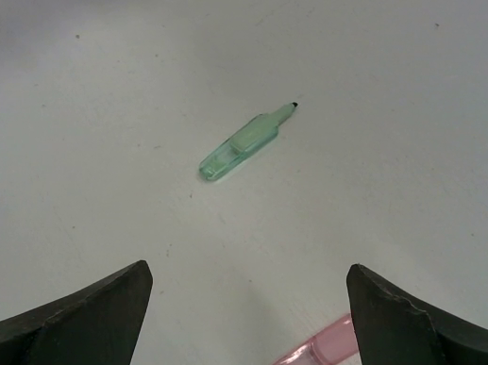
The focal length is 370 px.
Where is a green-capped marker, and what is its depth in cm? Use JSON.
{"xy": [260, 131], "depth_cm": 34.3}
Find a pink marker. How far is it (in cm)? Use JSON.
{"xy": [333, 344], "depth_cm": 26.3}
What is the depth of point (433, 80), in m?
0.371
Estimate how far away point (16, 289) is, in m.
0.306
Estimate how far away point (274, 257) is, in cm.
30.5
